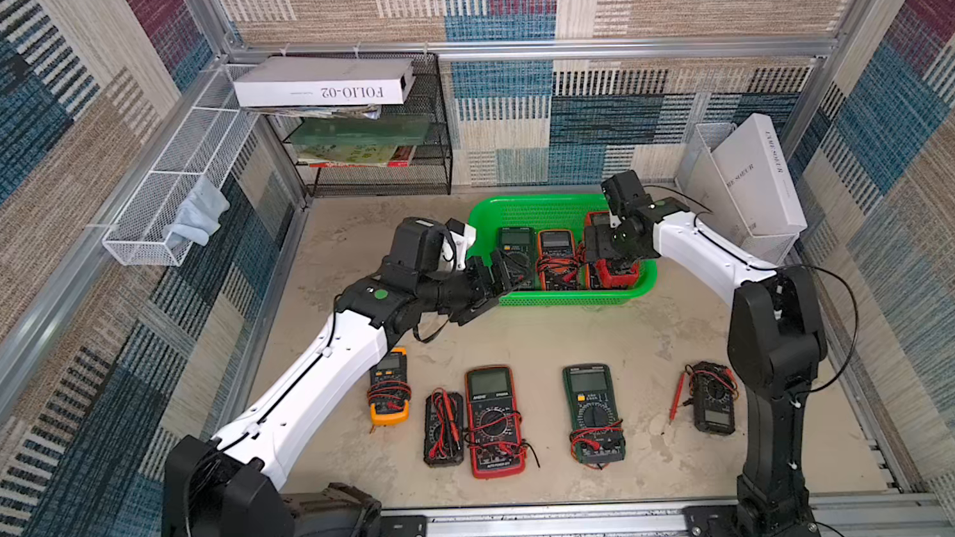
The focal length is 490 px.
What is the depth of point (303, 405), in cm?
45.2
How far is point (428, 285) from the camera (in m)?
0.646
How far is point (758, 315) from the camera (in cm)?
53.8
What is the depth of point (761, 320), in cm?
53.9
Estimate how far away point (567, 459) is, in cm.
82.3
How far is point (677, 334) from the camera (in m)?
0.978
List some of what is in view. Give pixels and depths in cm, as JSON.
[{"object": "white box in holder", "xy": [752, 164], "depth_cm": 98.3}, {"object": "large red multimeter", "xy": [494, 420], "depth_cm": 83.0}, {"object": "small black multimeter", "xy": [702, 421], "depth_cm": 83.3}, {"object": "black multimeter with leads", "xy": [443, 411], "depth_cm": 83.9}]
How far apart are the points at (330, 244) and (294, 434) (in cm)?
75.3
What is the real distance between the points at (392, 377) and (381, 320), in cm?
39.0
